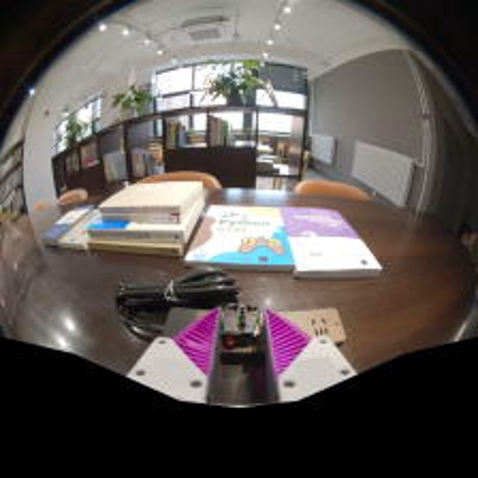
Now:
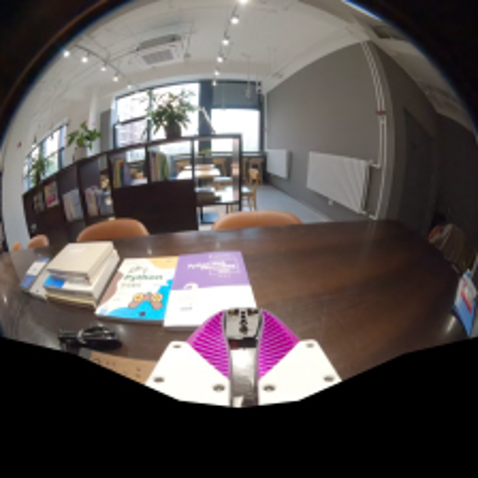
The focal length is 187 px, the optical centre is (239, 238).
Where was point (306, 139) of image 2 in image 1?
[353, 129]
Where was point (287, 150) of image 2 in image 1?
[332, 137]
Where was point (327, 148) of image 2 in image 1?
[374, 140]
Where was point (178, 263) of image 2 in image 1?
[281, 213]
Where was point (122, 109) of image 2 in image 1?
[162, 85]
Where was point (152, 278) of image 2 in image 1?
[258, 224]
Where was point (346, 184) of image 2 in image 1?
[391, 178]
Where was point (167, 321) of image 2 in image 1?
[299, 266]
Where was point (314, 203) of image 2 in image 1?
hidden
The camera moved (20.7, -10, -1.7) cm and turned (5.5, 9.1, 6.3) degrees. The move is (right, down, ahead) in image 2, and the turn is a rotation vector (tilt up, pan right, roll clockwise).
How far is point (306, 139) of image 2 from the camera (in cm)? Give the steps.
In image 1: (353, 129)
Lens distortion: too large to triangulate
Estimated depth ≈ 314.6 cm
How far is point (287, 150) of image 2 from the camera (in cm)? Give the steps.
In image 1: (332, 137)
Lens distortion: too large to triangulate
Estimated depth ≈ 392.8 cm
